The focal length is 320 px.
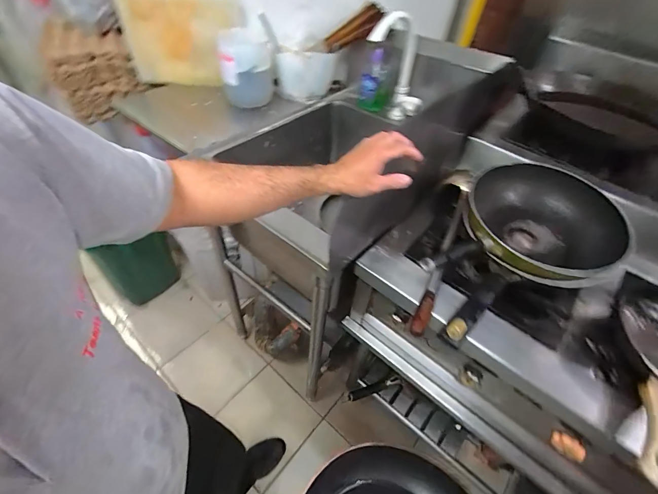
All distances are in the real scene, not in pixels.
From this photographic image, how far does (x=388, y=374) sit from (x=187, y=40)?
1.275 meters

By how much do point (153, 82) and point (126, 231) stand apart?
1.024 metres

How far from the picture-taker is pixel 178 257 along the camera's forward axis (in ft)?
5.740

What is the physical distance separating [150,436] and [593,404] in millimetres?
611

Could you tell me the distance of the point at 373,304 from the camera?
2.560 ft

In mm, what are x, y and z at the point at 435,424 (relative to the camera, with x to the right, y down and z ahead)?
(376, 626, 1137)

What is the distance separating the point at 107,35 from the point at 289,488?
161.2 centimetres

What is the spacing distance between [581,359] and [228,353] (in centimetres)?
125.2

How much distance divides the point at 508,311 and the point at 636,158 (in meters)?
0.511

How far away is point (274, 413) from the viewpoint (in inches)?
49.33

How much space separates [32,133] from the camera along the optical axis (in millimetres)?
213

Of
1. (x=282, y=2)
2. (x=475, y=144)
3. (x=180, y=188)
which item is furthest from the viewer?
(x=282, y=2)

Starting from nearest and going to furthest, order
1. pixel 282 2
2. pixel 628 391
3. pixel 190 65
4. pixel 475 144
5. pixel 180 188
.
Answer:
1. pixel 180 188
2. pixel 628 391
3. pixel 475 144
4. pixel 282 2
5. pixel 190 65

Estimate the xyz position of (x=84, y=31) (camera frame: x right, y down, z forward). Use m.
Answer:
(-0.799, -0.706, 1.056)

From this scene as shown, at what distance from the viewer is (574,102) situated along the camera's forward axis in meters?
0.917

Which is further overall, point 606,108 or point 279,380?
point 279,380

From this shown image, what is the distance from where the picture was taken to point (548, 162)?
2.436ft

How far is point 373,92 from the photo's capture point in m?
1.029

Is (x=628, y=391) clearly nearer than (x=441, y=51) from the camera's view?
Yes

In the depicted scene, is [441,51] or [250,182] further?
[441,51]

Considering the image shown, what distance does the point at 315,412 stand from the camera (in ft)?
4.085

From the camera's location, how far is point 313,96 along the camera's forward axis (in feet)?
3.609

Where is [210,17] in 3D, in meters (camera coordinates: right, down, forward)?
(-0.327, -0.630, 0.887)
